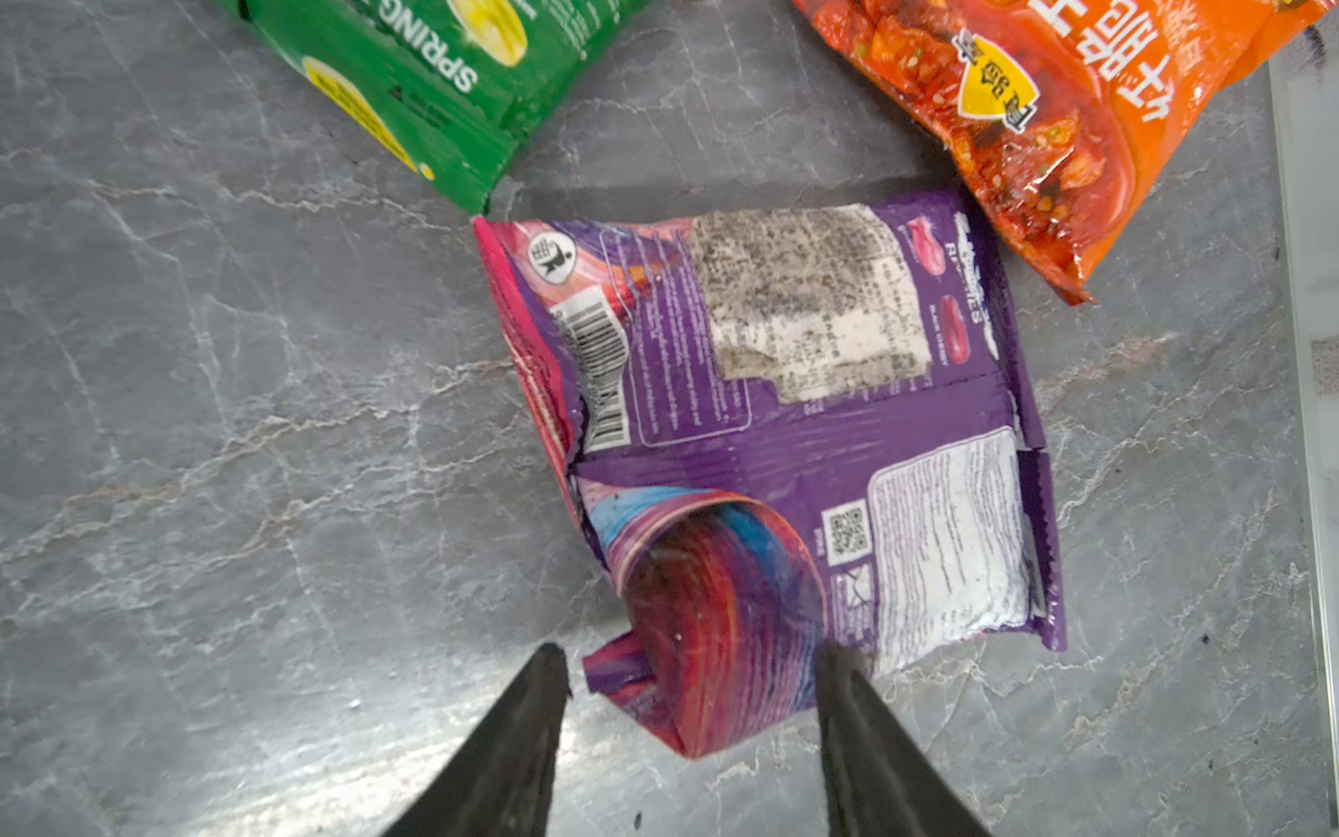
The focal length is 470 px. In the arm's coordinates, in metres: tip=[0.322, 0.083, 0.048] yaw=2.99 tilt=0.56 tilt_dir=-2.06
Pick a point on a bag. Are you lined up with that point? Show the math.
Bag: at (778, 390)
Going straight down, the gripper lands at: (679, 665)
Error right in the image ≈ 0.022 m
Error up in the image ≈ 0.053 m
Image right, in the arm's axes = (cos(yaw), sin(yaw)) = (cos(2.99), sin(2.99)) = (-0.989, 0.151)
Image up, in the arm's axes = (-sin(yaw), cos(yaw)) = (-0.151, -0.989)
Move = error right × image right + error up × image up = 0.022 × (-0.989, 0.151) + 0.053 × (-0.151, -0.989) = (-0.030, -0.049) m
Target = tip + move = (0.322, 0.083) + (-0.030, -0.049) = (0.292, 0.034) m
Distance to move = √((-0.030)² + (-0.049)²) = 0.057 m
Lined up (within 0.02 m)? 0.057 ≥ 0.02, so no
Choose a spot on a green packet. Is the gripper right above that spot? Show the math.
Green packet: at (448, 74)
Going straight down, the gripper lands at: (679, 665)
Error right in the image ≈ -0.048 m
Error up in the image ≈ 0.113 m
Image right, in the arm's axes = (cos(yaw), sin(yaw)) = (cos(2.99), sin(2.99)) = (-0.989, 0.151)
Image up, in the arm's axes = (-sin(yaw), cos(yaw)) = (-0.151, -0.989)
Move = error right × image right + error up × image up = -0.048 × (-0.989, 0.151) + 0.113 × (-0.151, -0.989) = (0.030, -0.119) m
Target = tip + move = (0.322, 0.083) + (0.030, -0.119) = (0.352, -0.036) m
Distance to move = √(0.030² + (-0.119)²) = 0.123 m
Lined up (within 0.02 m)? 0.123 ≥ 0.02, so no
